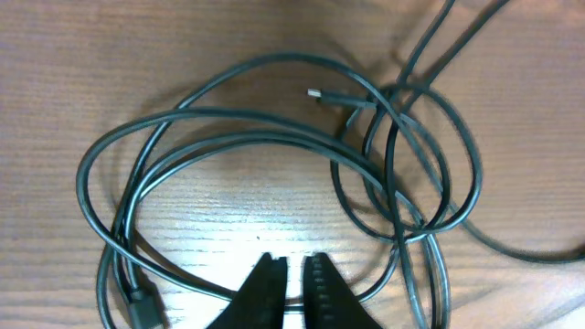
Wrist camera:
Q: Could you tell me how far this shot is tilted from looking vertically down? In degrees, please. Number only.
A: 9
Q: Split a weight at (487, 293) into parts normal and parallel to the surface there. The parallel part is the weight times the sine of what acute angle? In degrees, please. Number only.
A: 0
